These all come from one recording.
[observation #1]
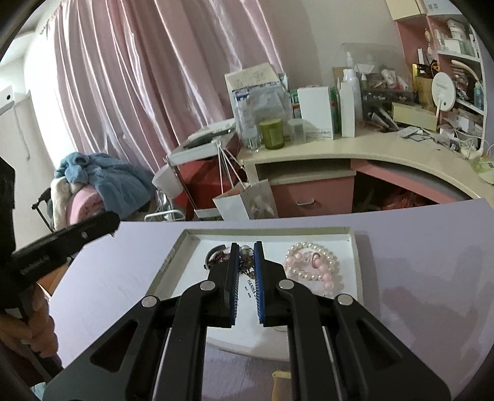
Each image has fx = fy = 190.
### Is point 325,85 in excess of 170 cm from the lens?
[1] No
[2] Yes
1

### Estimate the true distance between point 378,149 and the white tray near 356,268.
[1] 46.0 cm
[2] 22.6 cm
1

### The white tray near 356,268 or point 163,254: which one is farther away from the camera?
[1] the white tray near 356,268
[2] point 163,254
2

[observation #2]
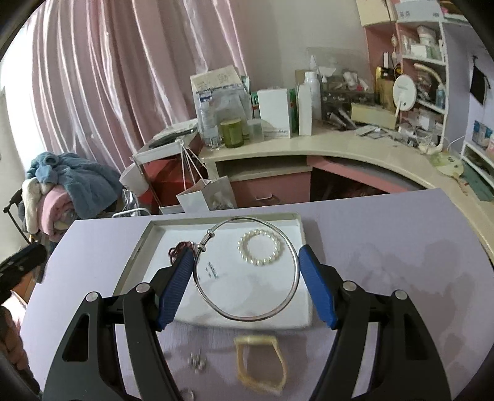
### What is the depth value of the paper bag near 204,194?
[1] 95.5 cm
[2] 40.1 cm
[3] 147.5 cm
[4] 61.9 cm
4

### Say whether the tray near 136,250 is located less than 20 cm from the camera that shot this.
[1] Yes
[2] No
2

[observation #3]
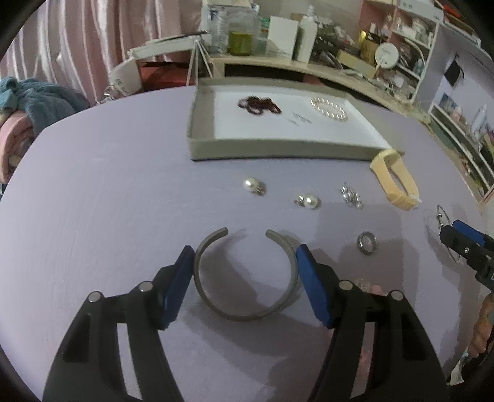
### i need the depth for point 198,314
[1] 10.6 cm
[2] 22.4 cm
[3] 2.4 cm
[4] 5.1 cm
1

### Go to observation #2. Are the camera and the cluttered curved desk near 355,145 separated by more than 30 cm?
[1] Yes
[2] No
1

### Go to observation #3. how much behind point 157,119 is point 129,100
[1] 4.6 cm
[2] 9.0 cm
1

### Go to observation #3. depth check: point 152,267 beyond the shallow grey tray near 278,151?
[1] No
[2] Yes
1

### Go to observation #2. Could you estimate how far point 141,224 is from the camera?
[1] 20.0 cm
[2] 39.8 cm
2

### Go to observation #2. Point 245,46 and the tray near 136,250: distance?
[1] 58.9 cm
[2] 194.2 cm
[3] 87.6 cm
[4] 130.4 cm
3

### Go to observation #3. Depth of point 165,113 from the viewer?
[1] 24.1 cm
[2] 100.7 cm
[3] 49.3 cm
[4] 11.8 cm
1

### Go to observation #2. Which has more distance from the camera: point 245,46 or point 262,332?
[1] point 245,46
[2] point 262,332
1

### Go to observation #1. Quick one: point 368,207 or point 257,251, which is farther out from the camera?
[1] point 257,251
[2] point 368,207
2

